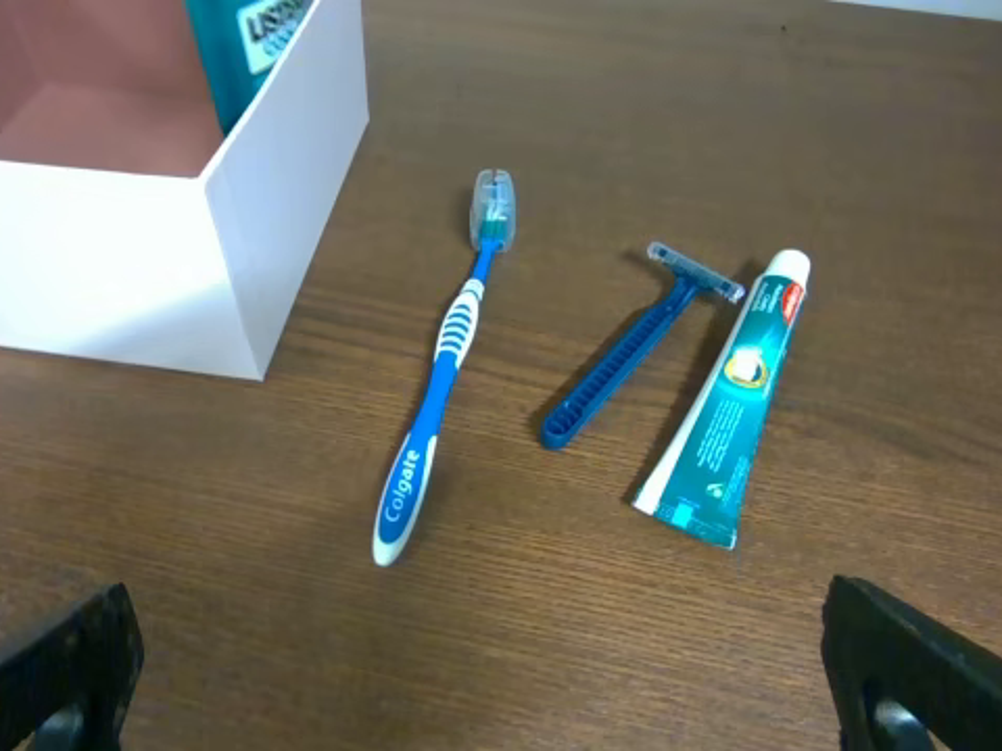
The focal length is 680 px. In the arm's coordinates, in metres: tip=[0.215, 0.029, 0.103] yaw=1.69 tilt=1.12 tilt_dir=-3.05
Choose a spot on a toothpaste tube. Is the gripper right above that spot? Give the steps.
Toothpaste tube: at (731, 407)
Going straight down, the gripper lands: below the image
Error right in the image: about 0.102 m
Error up in the image: about 0.115 m
Image right, in the arm's axes = (cos(yaw), sin(yaw)) = (cos(1.69), sin(1.69)) = (-0.119, 0.993)
Image up, in the arm's axes = (-sin(yaw), cos(yaw)) = (-0.993, -0.119)
Move = error right * image right + error up * image up = 0.102 * (-0.119, 0.993) + 0.115 * (-0.993, -0.119) = (-0.126, 0.088) m
Target = tip + move = (0.215, 0.029) + (-0.126, 0.088) = (0.089, 0.117) m
Distance to move = sqrt((-0.126)^2 + 0.088^2) = 0.154 m
Lined up (within 0.02 m)? 0.154 >= 0.02, so no
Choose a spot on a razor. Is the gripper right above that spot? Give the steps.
Razor: at (625, 355)
Going straight down, the gripper lands: below the image
Error right in the image: about 0.069 m
Error up in the image: about 0.146 m
Image right, in the arm's axes = (cos(yaw), sin(yaw)) = (cos(1.69), sin(1.69)) = (-0.119, 0.993)
Image up, in the arm's axes = (-sin(yaw), cos(yaw)) = (-0.993, -0.119)
Move = error right * image right + error up * image up = 0.069 * (-0.119, 0.993) + 0.146 * (-0.993, -0.119) = (-0.153, 0.051) m
Target = tip + move = (0.215, 0.029) + (-0.153, 0.051) = (0.062, 0.080) m
Distance to move = sqrt((-0.153)^2 + 0.051^2) = 0.161 m
Lined up (within 0.02 m)? 0.161 >= 0.02, so no
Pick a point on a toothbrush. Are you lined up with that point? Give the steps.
Toothbrush: at (449, 376)
Going straight down, the gripper lands: below the image
Error right in the image: about -0.002 m
Error up in the image: about 0.130 m
Image right, in the arm's axes = (cos(yaw), sin(yaw)) = (cos(1.69), sin(1.69)) = (-0.119, 0.993)
Image up, in the arm's axes = (-sin(yaw), cos(yaw)) = (-0.993, -0.119)
Move = error right * image right + error up * image up = -0.002 * (-0.119, 0.993) + 0.130 * (-0.993, -0.119) = (-0.129, -0.017) m
Target = tip + move = (0.215, 0.029) + (-0.129, -0.017) = (0.086, 0.012) m
Distance to move = sqrt((-0.129)^2 + (-0.017)^2) = 0.130 m
Lined up (within 0.02 m)? 0.130 >= 0.02, so no
